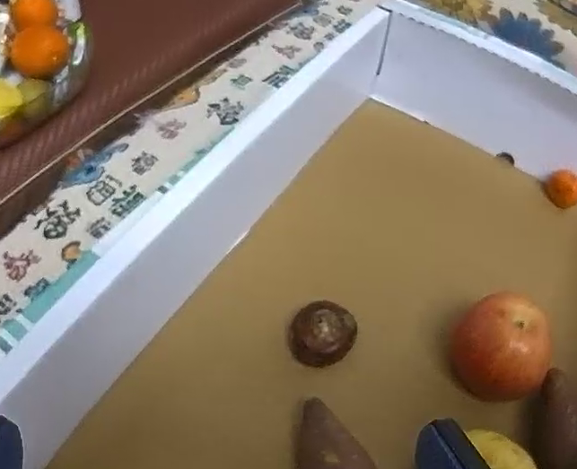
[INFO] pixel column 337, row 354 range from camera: 34.0 centimetres
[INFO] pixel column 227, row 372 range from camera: 33.8 centimetres
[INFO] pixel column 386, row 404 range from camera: 33.4 centimetres
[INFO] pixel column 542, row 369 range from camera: 31.8 centimetres
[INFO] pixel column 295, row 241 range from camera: 40.8 centimetres
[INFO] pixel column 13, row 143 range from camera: 56.7 centimetres
